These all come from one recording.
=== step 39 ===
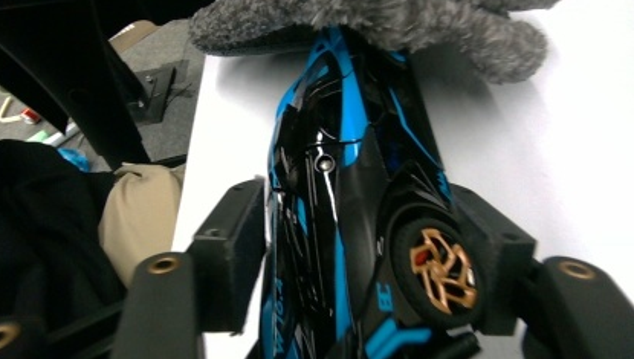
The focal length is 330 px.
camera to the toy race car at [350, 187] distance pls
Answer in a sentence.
Its depth is about 3.0 inches.
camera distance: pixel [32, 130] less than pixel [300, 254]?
nope
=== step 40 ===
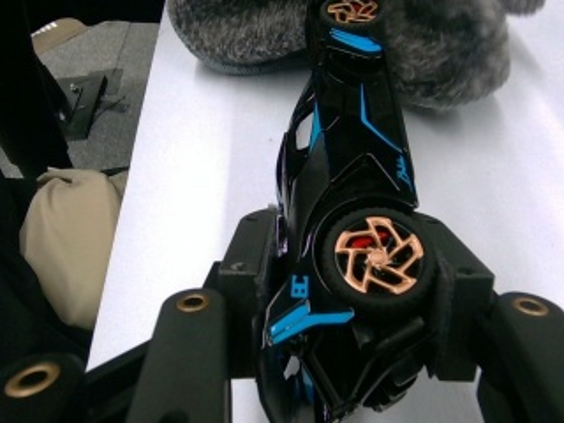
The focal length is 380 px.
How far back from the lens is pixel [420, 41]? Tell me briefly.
Close to 6.4 inches.
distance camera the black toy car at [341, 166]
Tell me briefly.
Close to 3.5 inches.
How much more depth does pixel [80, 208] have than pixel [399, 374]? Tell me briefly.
Close to 8.6 inches.
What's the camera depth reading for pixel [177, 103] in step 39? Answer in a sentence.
I'd say 47.9 inches.
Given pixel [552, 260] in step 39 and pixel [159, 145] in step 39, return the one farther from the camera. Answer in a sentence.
That's pixel [159, 145] in step 39.
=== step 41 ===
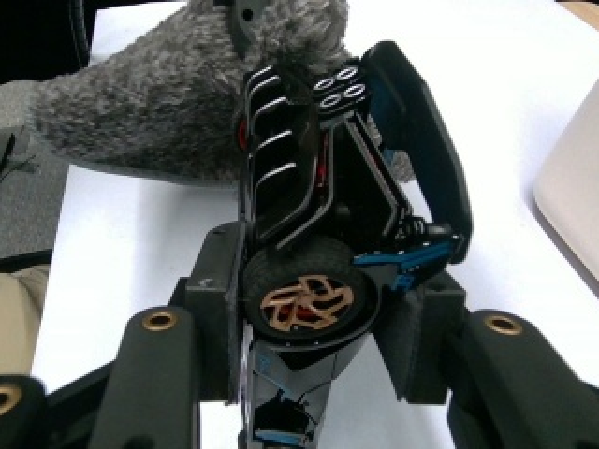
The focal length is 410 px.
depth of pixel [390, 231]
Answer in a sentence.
The camera is 3.0 inches from pixel [390, 231].
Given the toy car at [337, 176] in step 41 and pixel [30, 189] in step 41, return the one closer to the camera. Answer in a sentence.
The toy car at [337, 176] in step 41 is nearer.
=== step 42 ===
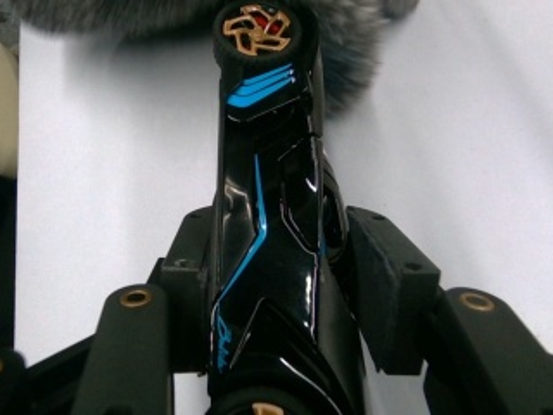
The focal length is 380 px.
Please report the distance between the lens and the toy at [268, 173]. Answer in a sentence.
I'd say 3.1 inches.
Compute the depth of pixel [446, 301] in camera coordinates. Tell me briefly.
Roughly 2.7 inches from the viewpoint.
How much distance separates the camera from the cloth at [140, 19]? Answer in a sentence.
The cloth at [140, 19] sits about 5.8 inches away.
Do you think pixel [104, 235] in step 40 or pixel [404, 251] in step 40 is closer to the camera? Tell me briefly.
Pixel [404, 251] in step 40, I think.
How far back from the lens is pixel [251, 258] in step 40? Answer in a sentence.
Pixel [251, 258] in step 40 sits about 2.8 inches away.
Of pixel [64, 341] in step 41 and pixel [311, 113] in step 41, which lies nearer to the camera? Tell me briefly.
Pixel [311, 113] in step 41, it seems.
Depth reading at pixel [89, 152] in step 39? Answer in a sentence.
The camera is 44.7 inches from pixel [89, 152] in step 39.
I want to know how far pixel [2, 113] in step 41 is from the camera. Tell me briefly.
Estimated at 51.6 inches.
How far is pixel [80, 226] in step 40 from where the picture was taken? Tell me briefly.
Looks like 11.0 inches.
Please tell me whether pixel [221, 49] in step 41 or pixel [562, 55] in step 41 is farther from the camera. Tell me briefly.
Pixel [562, 55] in step 41.
